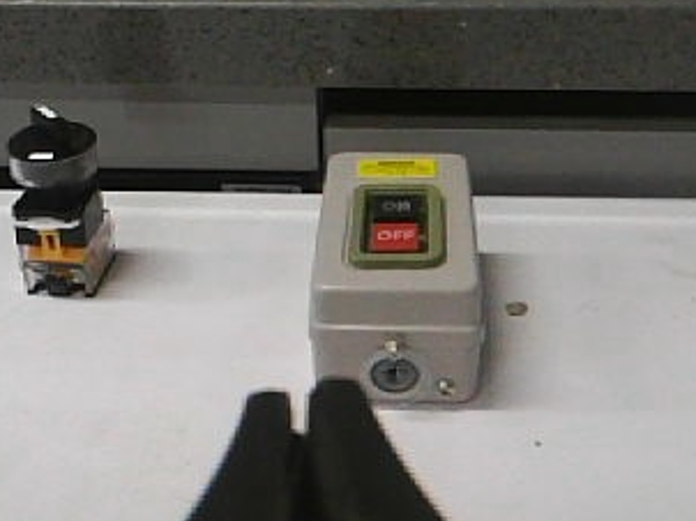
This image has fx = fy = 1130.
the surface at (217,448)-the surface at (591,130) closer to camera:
surface at (217,448)
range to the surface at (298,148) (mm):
525
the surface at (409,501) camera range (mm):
91
